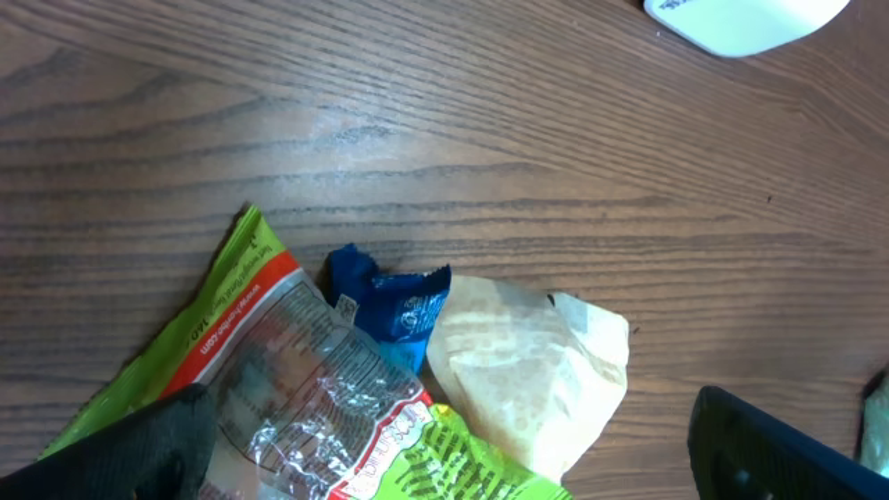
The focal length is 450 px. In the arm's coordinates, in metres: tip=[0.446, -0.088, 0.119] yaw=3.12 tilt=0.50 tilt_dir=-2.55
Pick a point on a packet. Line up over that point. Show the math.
Packet: pixel (335, 431)
Going straight down, the gripper lands at: (344, 292)
Gap right in the picture ≈ -0.011 m
Gap up in the picture ≈ -0.043 m
Picture right, in the arm's axes = (cos(yaw), sin(yaw)) = (cos(3.12), sin(3.12)) = (-1.000, 0.022)
Picture up, in the arm's axes = (-sin(yaw), cos(yaw)) = (-0.022, -1.000)
Move = gap right × picture right + gap up × picture up = -0.011 × (-1.000, 0.022) + (-0.043) × (-0.022, -1.000) = (0.012, 0.043) m
New position = tip + move = (0.446, -0.088) + (0.012, 0.043) = (0.458, -0.045) m
Length of the move = √(0.012² + 0.043²) = 0.045 m
Lined up before the move (within 0.02 m)? 0.045 ≥ 0.02, so no
